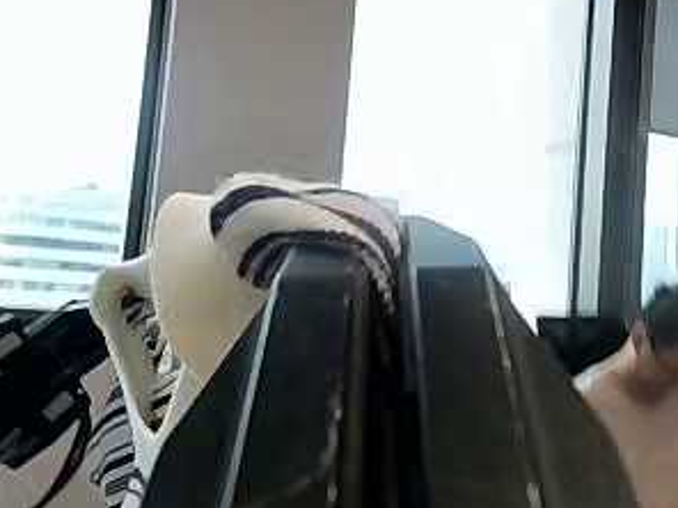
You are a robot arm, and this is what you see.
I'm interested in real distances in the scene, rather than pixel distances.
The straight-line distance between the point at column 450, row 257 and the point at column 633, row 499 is 3.0cm.
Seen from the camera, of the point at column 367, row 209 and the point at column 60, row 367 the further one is the point at column 60, row 367.
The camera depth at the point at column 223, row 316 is 9.9cm.
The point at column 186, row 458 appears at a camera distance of 6.4cm.
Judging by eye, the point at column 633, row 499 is 6.1cm from the camera.
